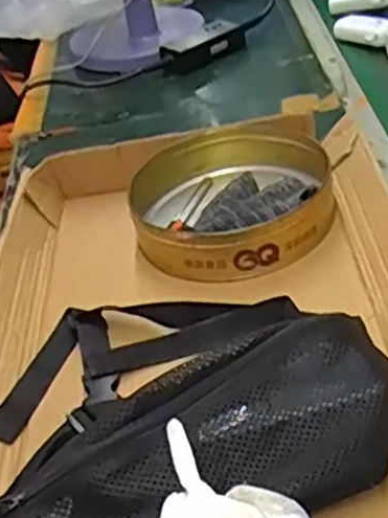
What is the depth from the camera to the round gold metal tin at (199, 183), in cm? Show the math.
Opposite edges: (128, 202), (335, 202)
Physical size across the line of sight: about 19.7 cm
Size in pixels = 335 - 128 = 207 px
Focal length: about 720 px
Distance from the camera = focal length * physical size / size in pixels = 720 * 19.7 / 207 = 68.5 cm
